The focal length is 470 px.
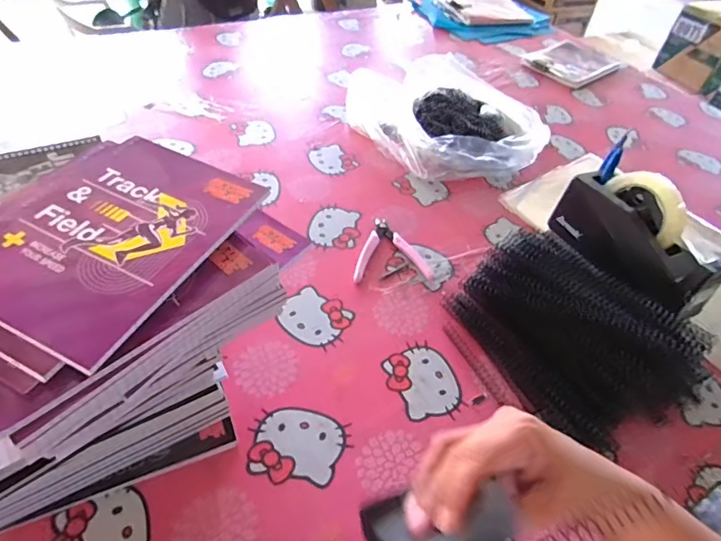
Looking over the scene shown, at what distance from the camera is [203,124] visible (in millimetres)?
797

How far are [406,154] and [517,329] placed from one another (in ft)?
1.153

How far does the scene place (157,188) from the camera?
38.5 cm

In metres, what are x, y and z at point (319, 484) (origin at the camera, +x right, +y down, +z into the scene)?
(-0.038, 0.190, 0.444)

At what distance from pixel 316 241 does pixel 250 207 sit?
25.1 cm

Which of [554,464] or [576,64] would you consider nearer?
[554,464]

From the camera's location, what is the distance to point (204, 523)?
415mm

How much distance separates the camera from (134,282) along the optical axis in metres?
0.320

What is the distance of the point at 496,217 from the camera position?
2.329 ft

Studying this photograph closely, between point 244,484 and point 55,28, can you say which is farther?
point 55,28

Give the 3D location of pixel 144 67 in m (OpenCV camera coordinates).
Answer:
(-0.450, -0.424, 0.944)

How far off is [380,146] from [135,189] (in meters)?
0.474

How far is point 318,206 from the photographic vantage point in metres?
0.688

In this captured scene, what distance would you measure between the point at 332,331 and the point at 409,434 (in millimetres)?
137

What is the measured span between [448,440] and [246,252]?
0.201 meters

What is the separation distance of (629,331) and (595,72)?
861 mm

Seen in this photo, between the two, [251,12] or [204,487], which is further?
[251,12]

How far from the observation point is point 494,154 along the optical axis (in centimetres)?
74.6

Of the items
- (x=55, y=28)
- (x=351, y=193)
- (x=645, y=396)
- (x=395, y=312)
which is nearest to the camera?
(x=645, y=396)

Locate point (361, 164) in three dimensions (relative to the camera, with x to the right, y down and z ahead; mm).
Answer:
(2, -177, 769)

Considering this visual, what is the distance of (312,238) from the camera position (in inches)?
25.12

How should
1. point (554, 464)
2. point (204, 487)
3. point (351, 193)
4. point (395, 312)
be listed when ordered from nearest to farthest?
point (554, 464), point (204, 487), point (395, 312), point (351, 193)

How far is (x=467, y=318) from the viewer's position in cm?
56.5
